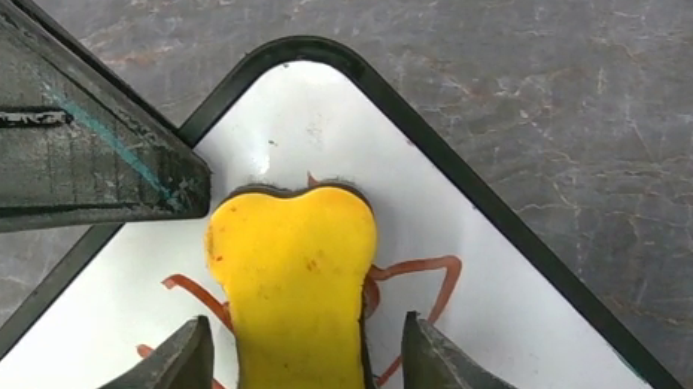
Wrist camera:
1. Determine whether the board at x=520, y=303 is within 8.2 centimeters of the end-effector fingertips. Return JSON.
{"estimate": true}
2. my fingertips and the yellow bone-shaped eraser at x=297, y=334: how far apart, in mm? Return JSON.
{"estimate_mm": 7}
